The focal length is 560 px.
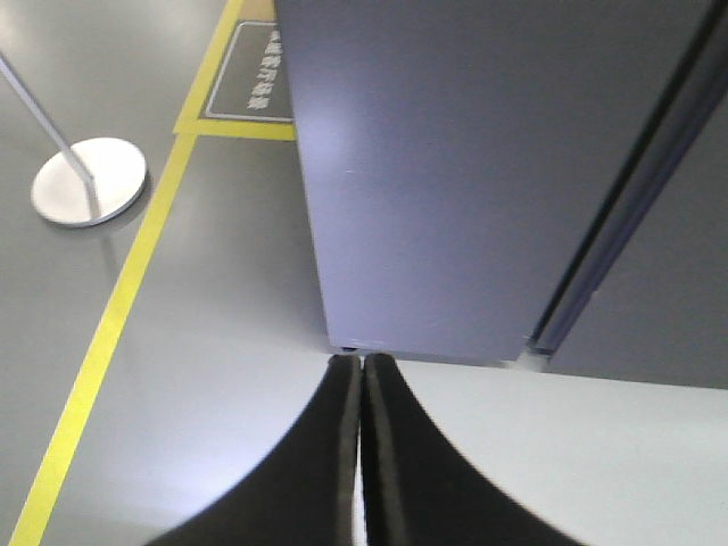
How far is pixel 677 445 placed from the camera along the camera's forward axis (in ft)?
3.399

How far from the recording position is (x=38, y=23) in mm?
1871

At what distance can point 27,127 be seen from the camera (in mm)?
1595

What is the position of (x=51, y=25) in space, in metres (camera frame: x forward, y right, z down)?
(1.858, -1.032, -0.753)

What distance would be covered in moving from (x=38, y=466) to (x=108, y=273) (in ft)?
1.404

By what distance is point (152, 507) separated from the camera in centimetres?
101.1

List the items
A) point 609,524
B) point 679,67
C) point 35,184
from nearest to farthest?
point 679,67 → point 609,524 → point 35,184

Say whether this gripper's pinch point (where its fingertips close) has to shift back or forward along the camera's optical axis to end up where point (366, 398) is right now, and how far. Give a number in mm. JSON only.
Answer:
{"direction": "back", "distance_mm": 23}

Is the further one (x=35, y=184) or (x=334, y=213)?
(x=35, y=184)

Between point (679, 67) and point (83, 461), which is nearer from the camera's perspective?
point (679, 67)

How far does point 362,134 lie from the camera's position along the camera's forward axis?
0.645 meters

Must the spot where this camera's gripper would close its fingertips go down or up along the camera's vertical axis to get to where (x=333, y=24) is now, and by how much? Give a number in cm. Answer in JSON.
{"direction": "up", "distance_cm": 24.7}

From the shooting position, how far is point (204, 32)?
1.779m

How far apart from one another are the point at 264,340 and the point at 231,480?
0.918 ft

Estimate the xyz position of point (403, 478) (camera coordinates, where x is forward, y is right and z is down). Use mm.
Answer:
(73, 5, 29)

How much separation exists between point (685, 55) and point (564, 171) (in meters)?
0.171

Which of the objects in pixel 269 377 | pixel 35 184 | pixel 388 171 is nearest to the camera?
pixel 388 171

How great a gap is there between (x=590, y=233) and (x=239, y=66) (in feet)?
4.077

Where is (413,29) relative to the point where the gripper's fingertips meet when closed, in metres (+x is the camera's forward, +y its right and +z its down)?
(0.408, 0.045, -0.241)

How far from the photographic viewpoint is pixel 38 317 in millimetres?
1245

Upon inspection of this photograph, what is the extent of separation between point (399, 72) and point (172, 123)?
3.819ft

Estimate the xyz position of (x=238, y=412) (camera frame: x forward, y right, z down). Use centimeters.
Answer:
(109.8, -24.8, 31.0)

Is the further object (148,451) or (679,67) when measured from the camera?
(148,451)

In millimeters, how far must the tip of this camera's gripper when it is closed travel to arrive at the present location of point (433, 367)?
1047

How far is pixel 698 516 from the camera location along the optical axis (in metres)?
0.970

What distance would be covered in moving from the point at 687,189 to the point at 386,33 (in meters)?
0.407

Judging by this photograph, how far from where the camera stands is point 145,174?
145.6 cm
